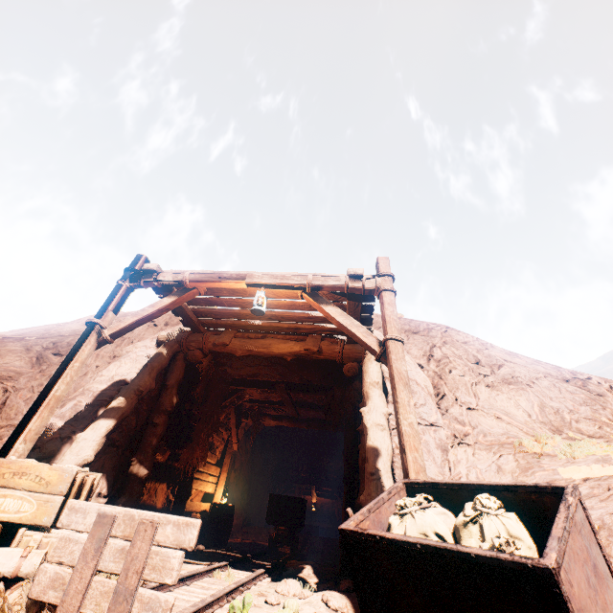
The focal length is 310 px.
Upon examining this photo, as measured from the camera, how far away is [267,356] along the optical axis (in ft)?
23.6

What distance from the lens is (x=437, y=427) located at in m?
5.37

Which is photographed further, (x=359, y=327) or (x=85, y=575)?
(x=359, y=327)

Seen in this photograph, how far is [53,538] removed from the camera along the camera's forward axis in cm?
347

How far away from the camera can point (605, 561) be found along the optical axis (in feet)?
6.81

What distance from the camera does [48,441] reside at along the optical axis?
5074 millimetres

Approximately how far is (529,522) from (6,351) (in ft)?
32.7

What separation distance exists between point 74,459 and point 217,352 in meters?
3.27

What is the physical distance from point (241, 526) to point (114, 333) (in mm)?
11027

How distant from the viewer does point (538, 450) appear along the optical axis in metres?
4.53

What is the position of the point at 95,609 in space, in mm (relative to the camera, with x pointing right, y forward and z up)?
(-1487, 2158, -2135)

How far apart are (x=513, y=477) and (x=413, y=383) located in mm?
2326

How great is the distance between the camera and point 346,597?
13.3 ft

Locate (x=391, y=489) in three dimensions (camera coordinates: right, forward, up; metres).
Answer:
(0.83, 3.00, -1.79)

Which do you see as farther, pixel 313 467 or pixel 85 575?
pixel 313 467

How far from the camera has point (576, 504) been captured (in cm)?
205

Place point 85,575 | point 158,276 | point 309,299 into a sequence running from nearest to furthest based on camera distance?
point 85,575
point 309,299
point 158,276

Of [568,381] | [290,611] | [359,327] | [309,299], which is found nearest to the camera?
[290,611]

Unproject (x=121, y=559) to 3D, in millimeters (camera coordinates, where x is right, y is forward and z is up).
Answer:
(-1396, 2309, -1908)

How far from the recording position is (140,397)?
6.15 meters

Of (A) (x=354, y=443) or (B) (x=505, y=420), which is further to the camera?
(A) (x=354, y=443)

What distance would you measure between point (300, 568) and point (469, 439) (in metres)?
4.71

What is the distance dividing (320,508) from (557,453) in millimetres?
20627
